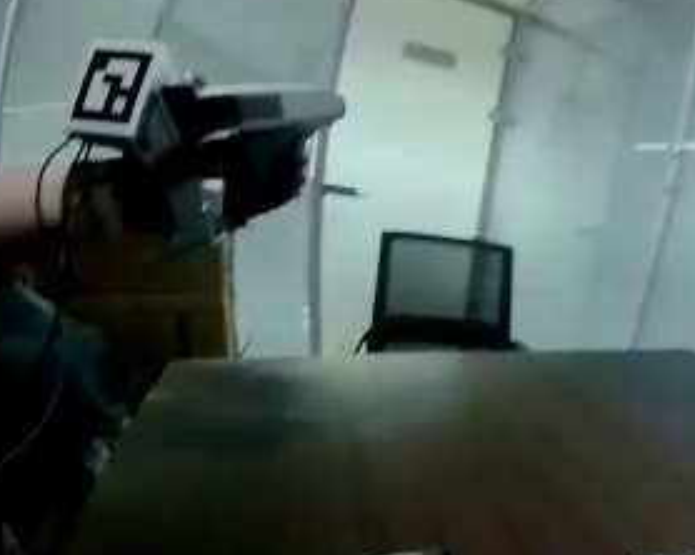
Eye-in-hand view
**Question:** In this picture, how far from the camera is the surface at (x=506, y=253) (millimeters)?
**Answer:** The camera is 1190 mm from the surface at (x=506, y=253).

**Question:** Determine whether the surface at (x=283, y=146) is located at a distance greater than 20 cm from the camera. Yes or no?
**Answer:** Yes

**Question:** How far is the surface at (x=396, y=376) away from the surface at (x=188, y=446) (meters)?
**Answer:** About 0.281 m.

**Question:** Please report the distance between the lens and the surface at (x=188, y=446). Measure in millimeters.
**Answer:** 388 mm.

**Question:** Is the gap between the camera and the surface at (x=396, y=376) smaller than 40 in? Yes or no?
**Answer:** Yes

